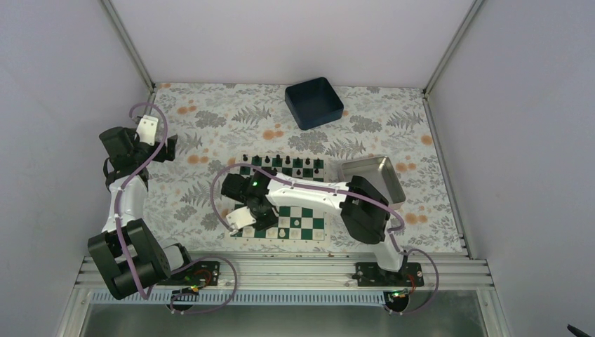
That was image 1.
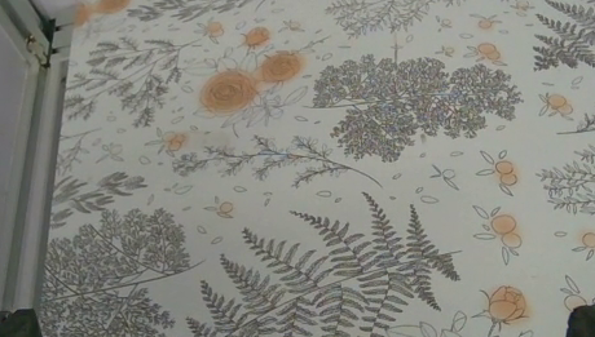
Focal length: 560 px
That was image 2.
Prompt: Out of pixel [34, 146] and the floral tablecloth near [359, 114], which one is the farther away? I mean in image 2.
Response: pixel [34, 146]

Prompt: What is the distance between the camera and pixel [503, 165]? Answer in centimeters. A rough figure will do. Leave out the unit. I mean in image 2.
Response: 32

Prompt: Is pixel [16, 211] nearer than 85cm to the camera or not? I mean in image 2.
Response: Yes

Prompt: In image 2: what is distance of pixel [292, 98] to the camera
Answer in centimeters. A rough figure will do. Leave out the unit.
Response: 37

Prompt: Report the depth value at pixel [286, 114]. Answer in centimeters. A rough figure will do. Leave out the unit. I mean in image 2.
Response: 37

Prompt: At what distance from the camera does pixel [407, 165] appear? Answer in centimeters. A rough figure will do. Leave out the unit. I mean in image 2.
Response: 33

